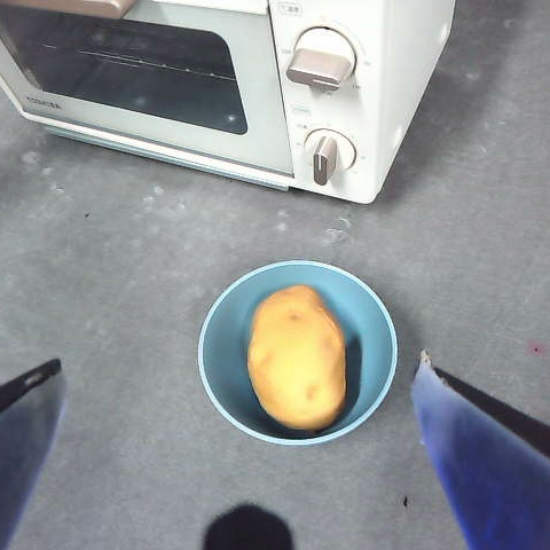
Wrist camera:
fingertips to the potato at 296,358: 18.0 cm
vertical error from the tool axis to the blue bowl at 220,377, wrist view: 10.9 cm down
the blue bowl at 220,377 axial distance ahead of gripper: 16.8 cm
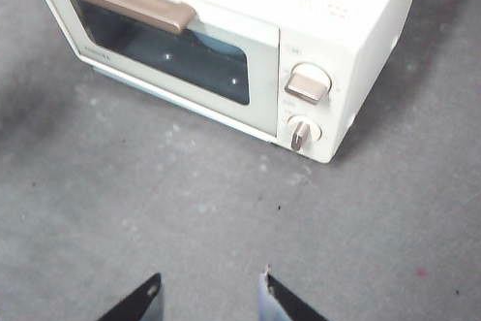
fingertips to the oven at 262,38: 28.5 cm
